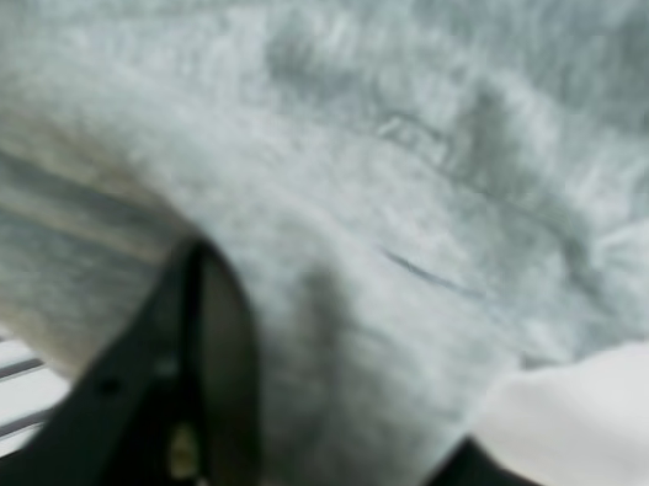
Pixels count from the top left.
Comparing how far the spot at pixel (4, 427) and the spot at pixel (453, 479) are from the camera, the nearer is the spot at pixel (453, 479).
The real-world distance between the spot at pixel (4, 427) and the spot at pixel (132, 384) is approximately 20.3 cm.
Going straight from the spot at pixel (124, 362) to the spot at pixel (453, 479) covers 4.5 cm.
